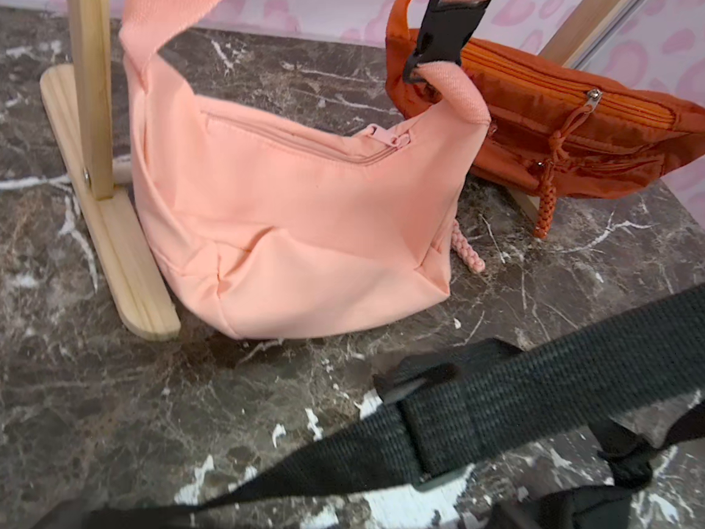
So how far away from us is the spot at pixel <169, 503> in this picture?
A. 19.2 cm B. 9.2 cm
A.
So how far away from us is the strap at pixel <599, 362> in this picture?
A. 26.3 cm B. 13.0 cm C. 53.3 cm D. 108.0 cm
B.
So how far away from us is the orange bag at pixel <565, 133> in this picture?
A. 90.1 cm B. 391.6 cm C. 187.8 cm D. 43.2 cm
D.
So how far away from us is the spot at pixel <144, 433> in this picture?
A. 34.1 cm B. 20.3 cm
B.
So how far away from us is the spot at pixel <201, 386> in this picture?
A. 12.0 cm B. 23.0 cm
B.
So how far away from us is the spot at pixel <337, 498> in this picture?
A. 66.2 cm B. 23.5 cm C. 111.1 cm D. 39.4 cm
B.
